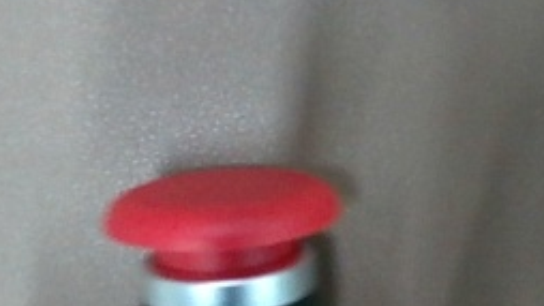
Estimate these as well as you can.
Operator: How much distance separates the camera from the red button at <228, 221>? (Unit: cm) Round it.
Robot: 13
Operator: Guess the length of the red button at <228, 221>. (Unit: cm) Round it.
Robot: 4
